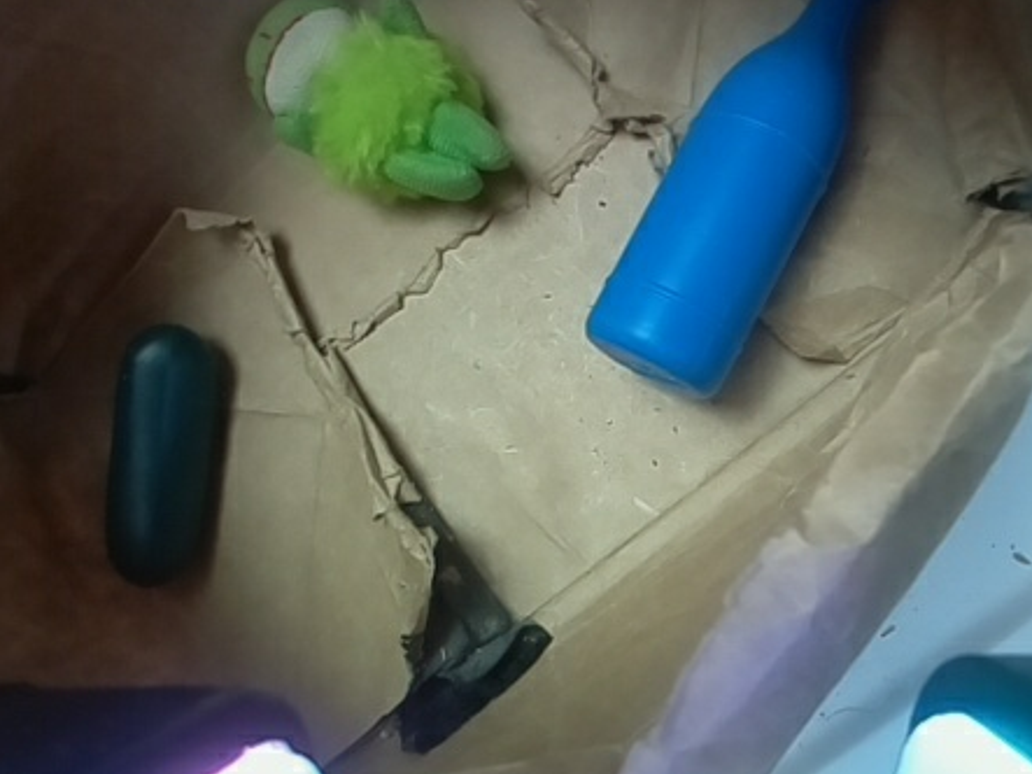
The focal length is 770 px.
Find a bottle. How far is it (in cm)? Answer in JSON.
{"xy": [739, 190], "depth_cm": 15.8}
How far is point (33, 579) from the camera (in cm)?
19.1
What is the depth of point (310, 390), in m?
0.21
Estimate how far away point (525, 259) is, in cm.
20.4
